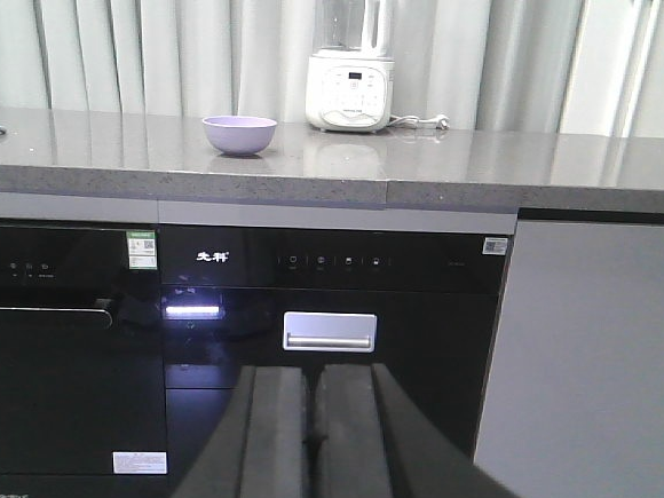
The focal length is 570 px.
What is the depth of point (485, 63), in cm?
147.7
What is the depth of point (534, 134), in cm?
148.4
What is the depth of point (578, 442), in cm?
110.0
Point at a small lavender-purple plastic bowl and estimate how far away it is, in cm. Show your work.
Location: (242, 136)
Edges: (206, 135), (273, 135)
Apparent size = 273 - 206 = 67 px
Actual size ≈ 11.6 cm
Distance = focal length · actual size / apparent size = 570 · 11.6 / 67 = 98.7 cm
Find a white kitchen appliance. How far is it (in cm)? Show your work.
Location: (352, 63)
Edges: (309, 65), (393, 65)
Apparent size = 393 - 309 = 84 px
Actual size ≈ 19.0 cm
Distance = focal length · actual size / apparent size = 570 · 19.0 / 84 = 128.9 cm
